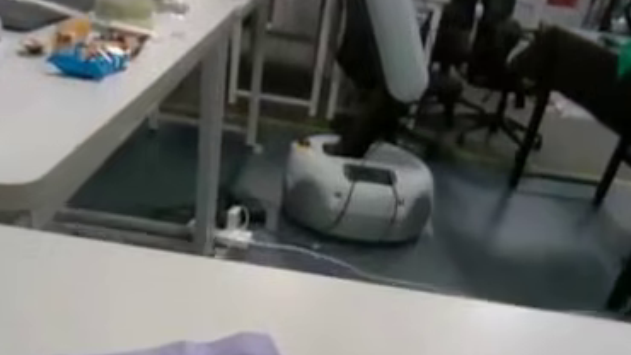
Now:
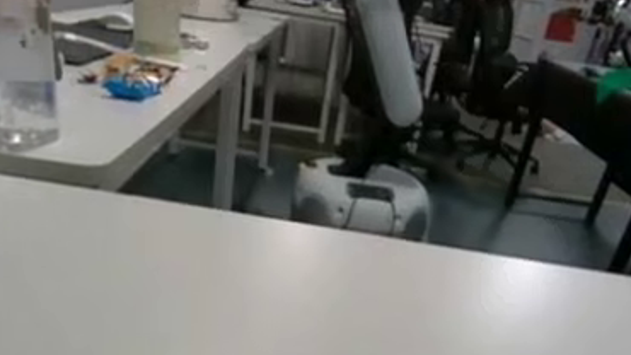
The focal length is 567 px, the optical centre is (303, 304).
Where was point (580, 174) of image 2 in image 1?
[586, 151]
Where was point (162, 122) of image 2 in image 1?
[125, 109]
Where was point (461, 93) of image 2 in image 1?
[462, 62]
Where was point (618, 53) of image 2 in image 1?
[621, 20]
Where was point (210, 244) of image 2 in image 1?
[183, 329]
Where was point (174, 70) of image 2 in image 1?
[144, 40]
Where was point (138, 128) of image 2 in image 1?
[90, 122]
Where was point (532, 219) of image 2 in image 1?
[539, 200]
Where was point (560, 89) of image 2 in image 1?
[574, 60]
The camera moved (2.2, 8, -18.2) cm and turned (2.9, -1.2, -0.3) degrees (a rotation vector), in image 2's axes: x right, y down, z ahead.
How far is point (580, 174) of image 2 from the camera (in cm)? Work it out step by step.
Match in image 1: (586, 151)
Lens distortion: small
With the camera's turn undone = (586, 151) rotated by (-2.9, 1.2, 0.3) degrees = (598, 181)
Shift in x = 598 - 580 = 18 px
Pixels from centre = 598 - 303 = 295 px
Depth = (focal length × move right - pixels from centre × move ahead) / shift = (567 × 2.2 - 295 × (-18.2)) / 18 = (1247.4 - (-5369)) / 18 = 6616.4 / 18 = 367.6 cm
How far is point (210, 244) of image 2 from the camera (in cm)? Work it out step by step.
Match in image 1: (183, 329)
Lens distortion: small
With the camera's turn undone = (183, 329) rotated by (-2.9, 1.2, 0.3) degrees = (195, 357)
Shift in y = 357 - 244 = 113 px
Pixels from centre = 357 - 304 = 53 px
Depth = (focal length × move down - pixels from centre × move ahead) / shift = (567 × 8 - 53 × (-18.2)) / 113 = (4536 - (-964.6)) / 113 = 5500.6 / 113 = 48.7 cm
